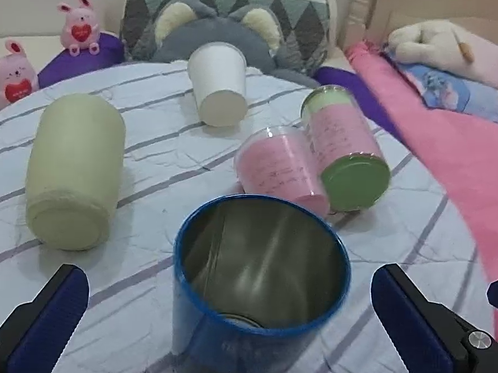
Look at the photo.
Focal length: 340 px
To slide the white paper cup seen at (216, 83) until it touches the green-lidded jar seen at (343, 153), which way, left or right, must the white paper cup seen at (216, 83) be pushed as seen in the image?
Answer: Right.
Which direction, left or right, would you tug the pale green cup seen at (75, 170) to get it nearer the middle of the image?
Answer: Right.
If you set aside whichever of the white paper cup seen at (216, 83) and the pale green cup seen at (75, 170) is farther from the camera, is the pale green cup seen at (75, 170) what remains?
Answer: Yes.
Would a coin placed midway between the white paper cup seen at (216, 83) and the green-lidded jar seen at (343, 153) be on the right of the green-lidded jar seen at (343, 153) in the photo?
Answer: No.
